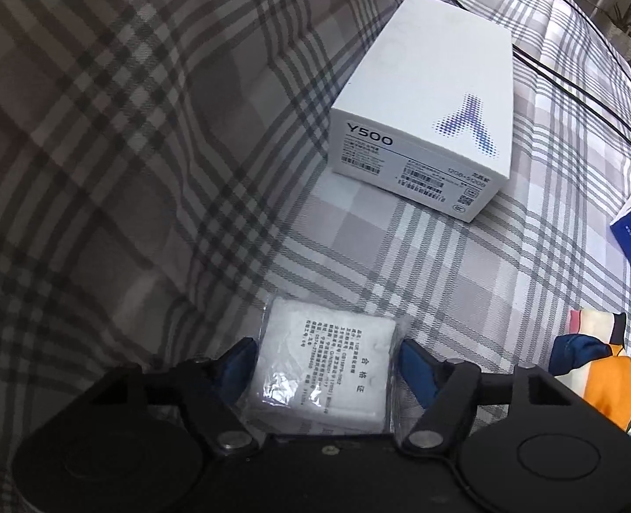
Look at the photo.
Of point (450, 244) and point (429, 79), the one sitting further away is point (450, 244).
Between point (258, 76) and point (404, 212), the object deeper in the scene is point (404, 212).
The depth of point (377, 295) is 169 mm.
The depth of point (216, 268) is 152 mm.
